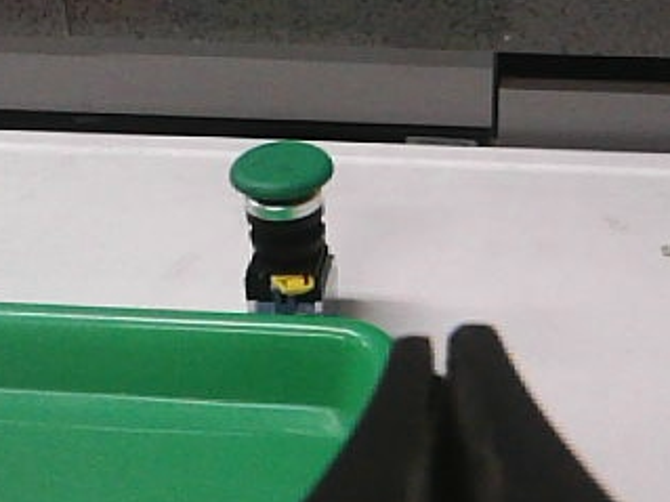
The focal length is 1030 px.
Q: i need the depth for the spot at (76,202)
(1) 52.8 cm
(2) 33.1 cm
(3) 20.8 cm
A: (1)
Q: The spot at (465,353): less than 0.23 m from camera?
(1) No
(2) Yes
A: (2)
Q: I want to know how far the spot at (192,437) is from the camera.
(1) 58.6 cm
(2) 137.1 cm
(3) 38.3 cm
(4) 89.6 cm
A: (3)
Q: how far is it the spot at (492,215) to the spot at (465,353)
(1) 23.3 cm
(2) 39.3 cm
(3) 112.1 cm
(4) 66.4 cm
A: (2)
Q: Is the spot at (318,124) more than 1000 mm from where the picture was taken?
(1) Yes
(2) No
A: (2)
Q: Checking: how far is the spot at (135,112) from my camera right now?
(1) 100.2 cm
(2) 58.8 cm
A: (2)
